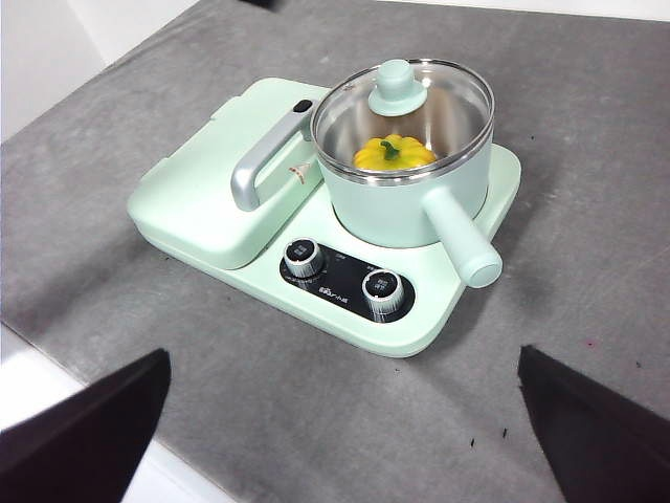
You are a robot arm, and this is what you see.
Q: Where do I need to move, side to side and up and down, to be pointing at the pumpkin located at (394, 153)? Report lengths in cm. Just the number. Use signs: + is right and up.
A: 4.3, 0.3
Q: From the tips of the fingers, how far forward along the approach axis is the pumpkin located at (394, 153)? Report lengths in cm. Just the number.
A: 30.0
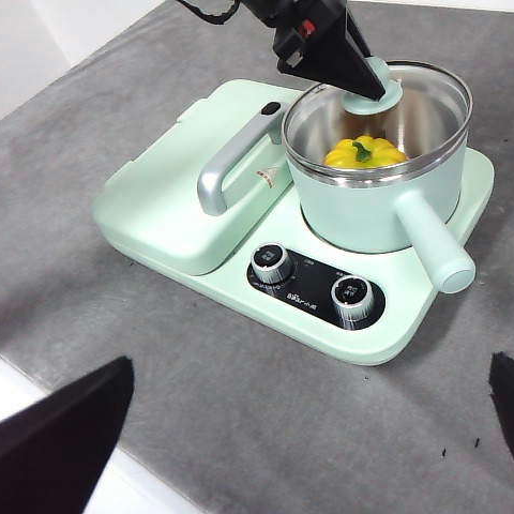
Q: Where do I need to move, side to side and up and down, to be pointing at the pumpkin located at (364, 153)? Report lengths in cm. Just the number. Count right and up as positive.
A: 4.4, 0.7
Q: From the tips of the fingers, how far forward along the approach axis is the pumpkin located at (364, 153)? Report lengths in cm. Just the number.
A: 29.2
